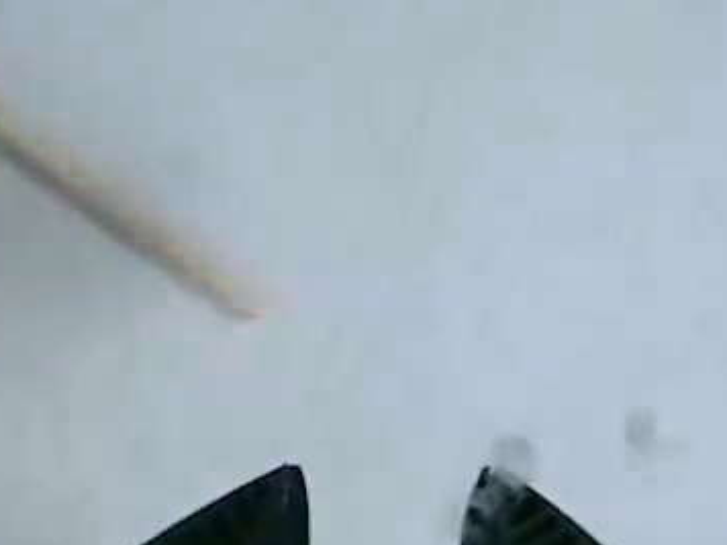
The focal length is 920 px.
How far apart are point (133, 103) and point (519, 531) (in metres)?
0.136

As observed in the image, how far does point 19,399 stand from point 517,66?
0.487 feet

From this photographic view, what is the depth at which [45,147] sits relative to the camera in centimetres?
19.9

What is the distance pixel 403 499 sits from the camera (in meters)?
0.212

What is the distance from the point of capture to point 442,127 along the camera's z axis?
234mm

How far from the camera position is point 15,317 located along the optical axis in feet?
0.623

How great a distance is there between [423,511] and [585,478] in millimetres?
45

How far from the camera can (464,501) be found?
217mm

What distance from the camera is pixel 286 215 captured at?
21.5 cm

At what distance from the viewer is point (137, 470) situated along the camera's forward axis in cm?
19.2

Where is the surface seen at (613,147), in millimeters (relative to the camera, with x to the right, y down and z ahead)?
(67, -33, 251)

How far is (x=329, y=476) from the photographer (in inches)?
8.14

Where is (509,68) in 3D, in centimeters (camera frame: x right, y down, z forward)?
(3.8, -5.3, 24.4)

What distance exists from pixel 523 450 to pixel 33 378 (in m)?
0.116

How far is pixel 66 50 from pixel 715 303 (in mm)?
178

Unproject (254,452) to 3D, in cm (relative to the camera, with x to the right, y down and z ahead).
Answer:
(-2.4, 4.0, 20.2)

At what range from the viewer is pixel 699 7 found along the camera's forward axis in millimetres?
272

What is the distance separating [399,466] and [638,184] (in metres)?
0.103
